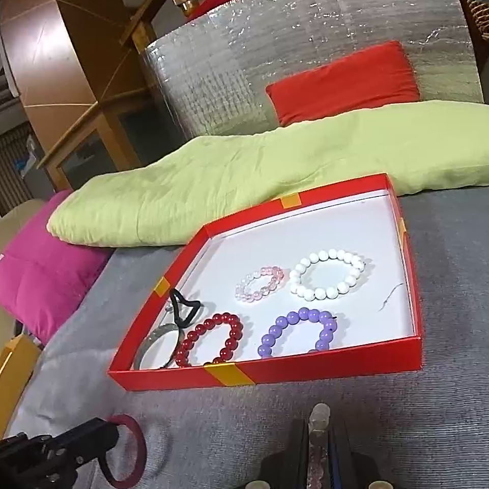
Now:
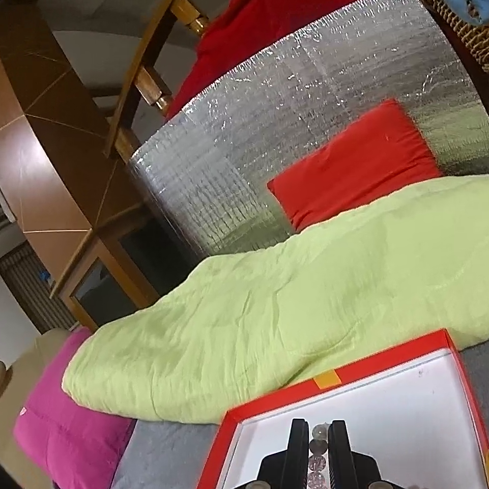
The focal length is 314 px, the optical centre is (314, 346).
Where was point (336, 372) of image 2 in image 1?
[299, 195]
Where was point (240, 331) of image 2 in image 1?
[227, 170]
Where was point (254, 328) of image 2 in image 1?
[239, 168]
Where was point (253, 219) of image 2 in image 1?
[245, 114]
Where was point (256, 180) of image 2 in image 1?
[257, 83]
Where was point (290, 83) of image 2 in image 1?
[311, 10]
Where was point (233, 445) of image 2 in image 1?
[202, 251]
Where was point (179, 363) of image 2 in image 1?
[169, 192]
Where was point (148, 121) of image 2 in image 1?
[169, 19]
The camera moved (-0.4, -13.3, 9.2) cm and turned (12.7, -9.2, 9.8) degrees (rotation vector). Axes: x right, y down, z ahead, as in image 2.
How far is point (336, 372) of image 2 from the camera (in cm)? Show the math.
Match in image 1: (299, 195)
Lens distortion: too large to triangulate
Depth: about 30.6 cm
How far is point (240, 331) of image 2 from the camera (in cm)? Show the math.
Match in image 1: (227, 170)
Lens distortion: too large to triangulate
Depth: about 39.0 cm
